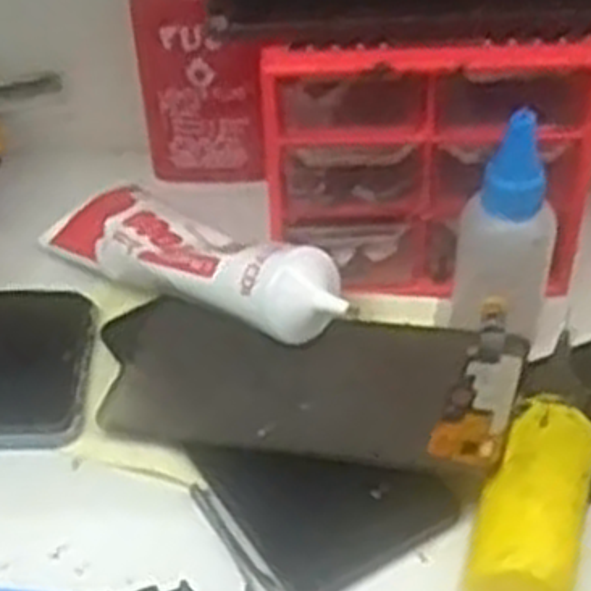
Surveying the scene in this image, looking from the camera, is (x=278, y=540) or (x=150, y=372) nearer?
(x=278, y=540)

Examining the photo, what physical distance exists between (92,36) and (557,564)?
31.1cm

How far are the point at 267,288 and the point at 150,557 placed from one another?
10.6 centimetres

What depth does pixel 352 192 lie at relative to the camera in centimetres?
52.3

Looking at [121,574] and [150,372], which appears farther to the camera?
[150,372]

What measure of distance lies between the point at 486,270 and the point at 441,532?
0.320ft

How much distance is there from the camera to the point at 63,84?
58.0 centimetres

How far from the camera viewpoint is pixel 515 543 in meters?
0.415

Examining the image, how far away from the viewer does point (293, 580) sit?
17.41 inches

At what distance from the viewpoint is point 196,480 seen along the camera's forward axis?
47.0 cm

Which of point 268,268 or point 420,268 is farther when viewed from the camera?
point 420,268

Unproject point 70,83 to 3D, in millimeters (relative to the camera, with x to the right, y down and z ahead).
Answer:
(-101, -95, 581)

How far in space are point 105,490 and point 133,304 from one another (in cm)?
9.4

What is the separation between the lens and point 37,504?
0.470 meters

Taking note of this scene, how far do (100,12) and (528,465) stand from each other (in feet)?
0.922

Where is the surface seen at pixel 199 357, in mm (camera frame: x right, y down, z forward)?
(-38, 24, 500)

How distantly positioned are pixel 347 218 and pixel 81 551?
0.563 feet

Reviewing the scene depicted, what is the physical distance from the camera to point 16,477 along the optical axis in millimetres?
479

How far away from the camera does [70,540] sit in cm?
45.8

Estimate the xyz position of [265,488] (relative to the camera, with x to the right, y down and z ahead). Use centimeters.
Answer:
(-1.1, 7.0, 46.5)

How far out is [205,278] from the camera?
1.598 ft
